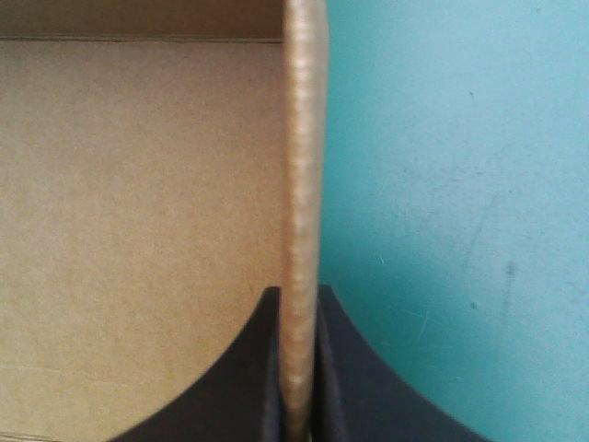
Between pixel [553, 183] and pixel [147, 140], which is at greater depth? Of pixel [553, 183] and pixel [147, 140], the more distant from the viewpoint is pixel [553, 183].
Quick one: depth of pixel [327, 256]? The estimated depth of pixel [327, 256] from the camera is 38.6 centimeters.
How much farther into the scene does pixel [369, 116] lie than pixel [562, 248]? The front-to-back separation from pixel [562, 248] back to pixel [369, 116] is 7.2 centimeters.
